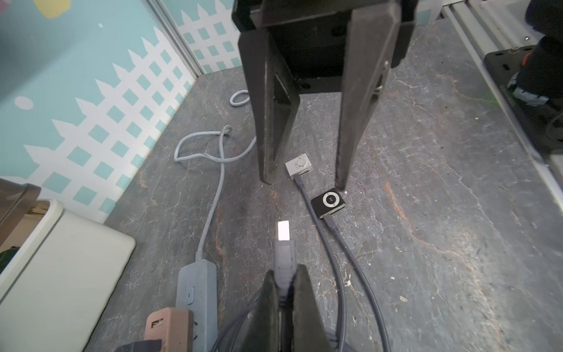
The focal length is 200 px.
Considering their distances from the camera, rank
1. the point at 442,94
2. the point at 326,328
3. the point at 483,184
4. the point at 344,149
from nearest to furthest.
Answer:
the point at 344,149 < the point at 326,328 < the point at 483,184 < the point at 442,94

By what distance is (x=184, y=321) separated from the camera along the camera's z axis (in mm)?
214

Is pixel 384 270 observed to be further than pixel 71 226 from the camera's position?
No

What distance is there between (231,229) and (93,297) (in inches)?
8.29

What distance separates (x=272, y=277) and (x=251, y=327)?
0.022 m

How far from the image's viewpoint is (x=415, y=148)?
0.295 meters

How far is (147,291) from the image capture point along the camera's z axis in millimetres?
298

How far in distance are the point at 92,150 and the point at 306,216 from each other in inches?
19.37

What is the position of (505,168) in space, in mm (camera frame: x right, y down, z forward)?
(274, -2, 243)

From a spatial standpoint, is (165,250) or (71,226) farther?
(165,250)

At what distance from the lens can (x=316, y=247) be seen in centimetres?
26.1

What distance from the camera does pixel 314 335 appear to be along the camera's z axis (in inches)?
2.38

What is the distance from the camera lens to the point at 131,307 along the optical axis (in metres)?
0.292

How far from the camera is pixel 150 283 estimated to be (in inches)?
11.97

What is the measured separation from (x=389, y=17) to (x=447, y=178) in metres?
0.252

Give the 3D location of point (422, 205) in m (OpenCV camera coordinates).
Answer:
(0.175, 0.042, 0.249)

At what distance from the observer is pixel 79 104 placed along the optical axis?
41.7 centimetres
